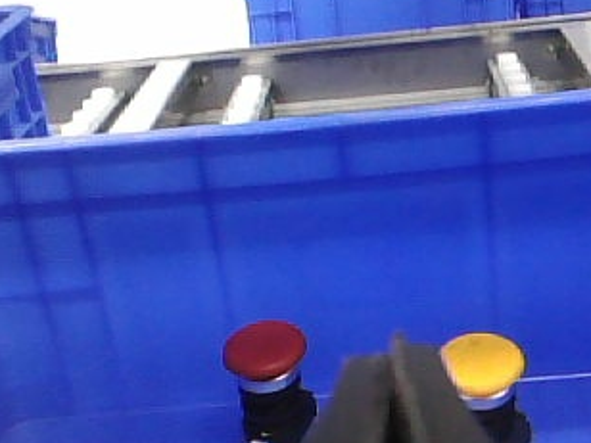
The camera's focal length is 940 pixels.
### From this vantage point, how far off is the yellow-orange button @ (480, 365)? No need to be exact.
0.41 meters.

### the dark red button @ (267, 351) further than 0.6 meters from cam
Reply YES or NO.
NO.

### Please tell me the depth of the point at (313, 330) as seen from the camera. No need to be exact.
0.51 meters.

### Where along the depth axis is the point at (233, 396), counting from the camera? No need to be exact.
0.53 meters.

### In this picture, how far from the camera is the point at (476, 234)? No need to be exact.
0.47 meters.

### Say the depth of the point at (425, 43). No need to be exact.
1.13 meters.

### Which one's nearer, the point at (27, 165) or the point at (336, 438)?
The point at (336, 438).

